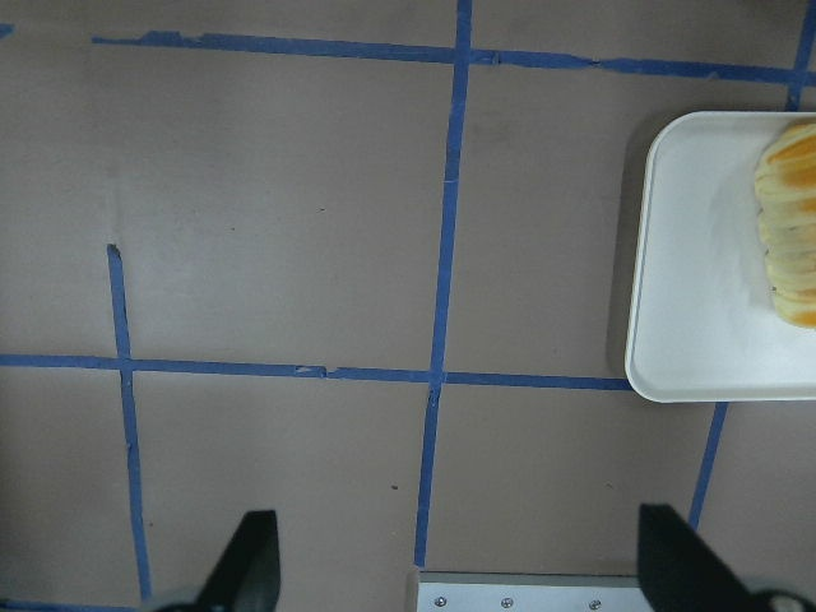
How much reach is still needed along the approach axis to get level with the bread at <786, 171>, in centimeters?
25.3 cm
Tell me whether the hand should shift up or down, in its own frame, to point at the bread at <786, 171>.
Up
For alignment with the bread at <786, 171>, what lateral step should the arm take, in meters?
Right by 0.240 m
